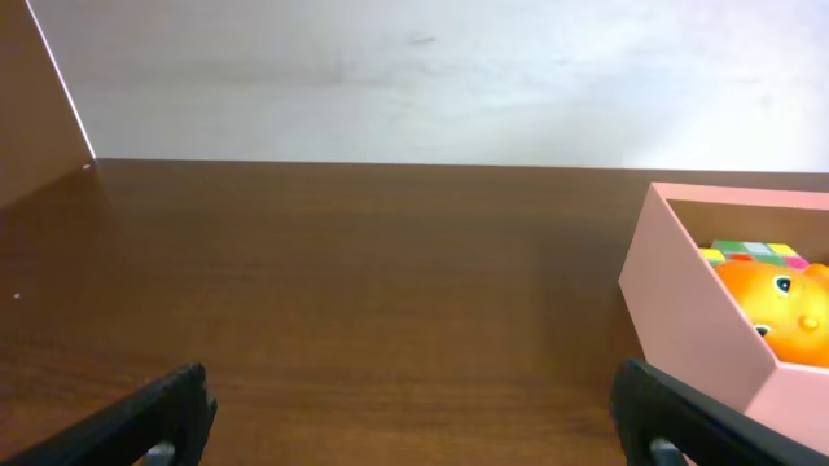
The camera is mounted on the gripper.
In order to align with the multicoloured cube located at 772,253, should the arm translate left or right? Right.
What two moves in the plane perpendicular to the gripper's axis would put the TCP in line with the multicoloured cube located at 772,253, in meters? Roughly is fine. 0.28 meters to the right, 0.08 meters down.
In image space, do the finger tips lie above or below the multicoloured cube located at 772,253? Below.
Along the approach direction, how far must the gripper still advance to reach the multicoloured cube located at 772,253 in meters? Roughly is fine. 0.22 meters.
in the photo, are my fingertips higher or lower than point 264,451 Higher.
